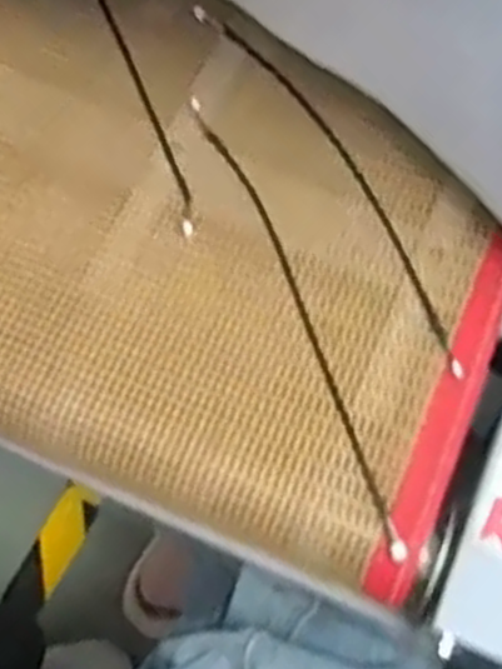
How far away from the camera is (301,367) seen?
0.53 meters

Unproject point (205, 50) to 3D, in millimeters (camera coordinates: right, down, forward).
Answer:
(-28, -174, 589)

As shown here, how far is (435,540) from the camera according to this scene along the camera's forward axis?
0.49m

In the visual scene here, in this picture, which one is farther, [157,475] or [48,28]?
[48,28]

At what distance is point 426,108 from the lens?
0.51 meters

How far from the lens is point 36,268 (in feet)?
1.81

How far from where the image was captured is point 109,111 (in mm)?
578

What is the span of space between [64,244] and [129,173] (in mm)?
56

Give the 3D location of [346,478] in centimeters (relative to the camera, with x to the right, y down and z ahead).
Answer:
(4.9, 7.3, 51.0)

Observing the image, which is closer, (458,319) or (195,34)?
(458,319)

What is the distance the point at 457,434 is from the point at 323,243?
127mm

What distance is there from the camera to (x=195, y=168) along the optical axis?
56.2 cm

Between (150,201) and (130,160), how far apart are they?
3.0cm

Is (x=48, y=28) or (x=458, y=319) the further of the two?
(x=48, y=28)

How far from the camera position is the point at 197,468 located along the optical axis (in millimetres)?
530

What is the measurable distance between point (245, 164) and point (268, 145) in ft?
0.06

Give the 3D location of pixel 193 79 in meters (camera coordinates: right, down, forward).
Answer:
(-0.035, -0.155, 0.586)

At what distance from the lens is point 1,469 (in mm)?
1230

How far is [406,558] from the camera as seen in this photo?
0.49 meters

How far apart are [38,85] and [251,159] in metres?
0.14

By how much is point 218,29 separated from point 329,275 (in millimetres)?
175
